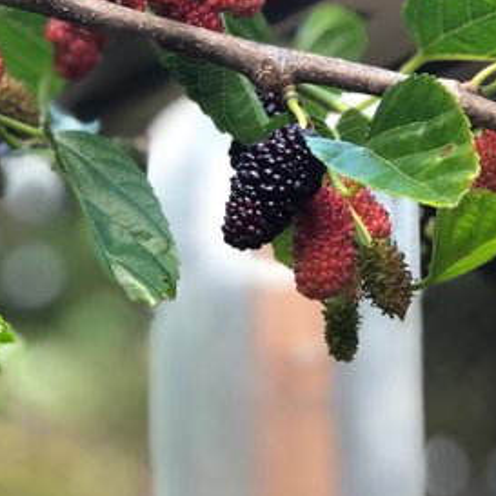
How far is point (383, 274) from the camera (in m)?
0.355
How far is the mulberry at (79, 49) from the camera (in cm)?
51.6
